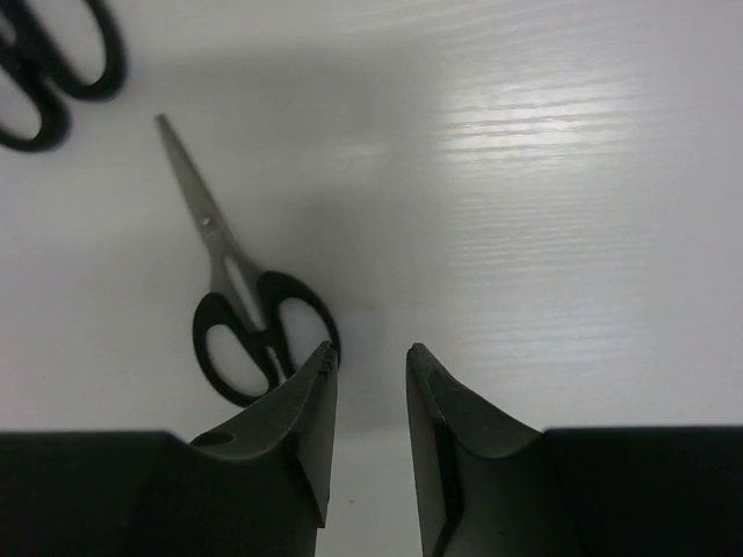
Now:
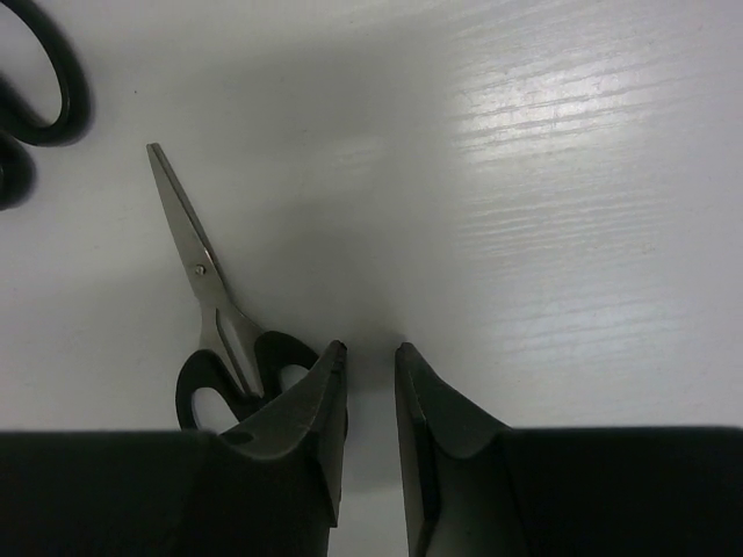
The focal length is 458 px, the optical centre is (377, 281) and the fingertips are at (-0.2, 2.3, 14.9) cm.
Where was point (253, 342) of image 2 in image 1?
[257, 282]
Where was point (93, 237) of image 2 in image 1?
[114, 185]
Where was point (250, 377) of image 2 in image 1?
[255, 316]
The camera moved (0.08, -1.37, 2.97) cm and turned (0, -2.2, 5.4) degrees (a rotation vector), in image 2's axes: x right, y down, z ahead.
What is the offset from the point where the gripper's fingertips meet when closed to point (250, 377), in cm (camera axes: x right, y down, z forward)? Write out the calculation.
Match in image 1: (255, 316)
Lens distortion: small
Without the rotation = (255, 316) rotated by (0, 2.2, -5.4) degrees = (277, 326)
Disparity in y = 326 - 377 = -51 px
Pixels from centre = 326 - 281 = 45 px
Depth = (focal length × move down - pixels from centre × move ahead) / disparity = (458 × (-1.37) - 45 × 2.97) / (-51) = (-627.46 - 133.65) / (-51) = -761.11 / (-51) = 14.9 cm
Right of the camera = (x - centre x) × depth / focal length = (250 - 377) × 14.9 / 458 = -4.1 cm
Down from the camera = (y - centre y) × depth / focal length = (377 - 281) × 14.9 / 458 = 3.1 cm
Offset = (right, down, depth) - fingertips = (-4.1, 3.1, 14.9) - (-0.2, 2.3, 14.9) = (-3.9, 0.8, 0.0) cm
Is that point where the fingertips would close? maybe
